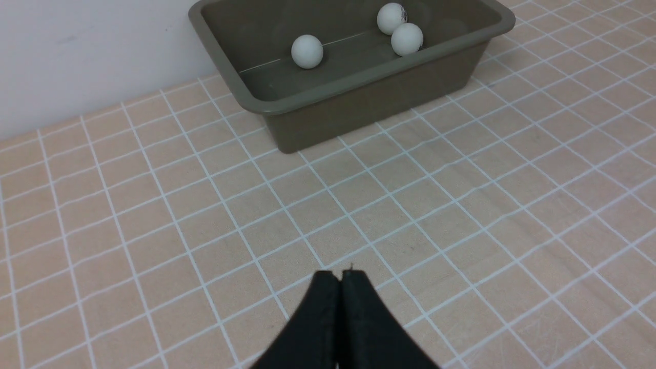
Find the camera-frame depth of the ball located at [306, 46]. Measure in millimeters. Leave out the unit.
552

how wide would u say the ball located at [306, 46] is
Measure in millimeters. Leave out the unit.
39

